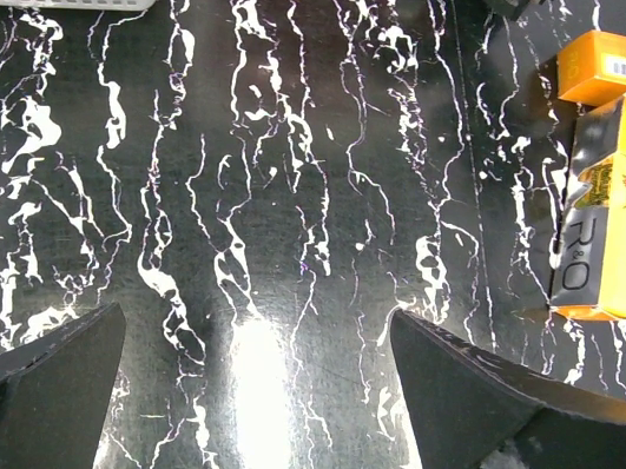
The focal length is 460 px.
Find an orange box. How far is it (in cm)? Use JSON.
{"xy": [600, 65], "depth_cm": 39.5}
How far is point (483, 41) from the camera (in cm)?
42.3
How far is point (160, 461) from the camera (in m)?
0.314
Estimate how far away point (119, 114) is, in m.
0.343
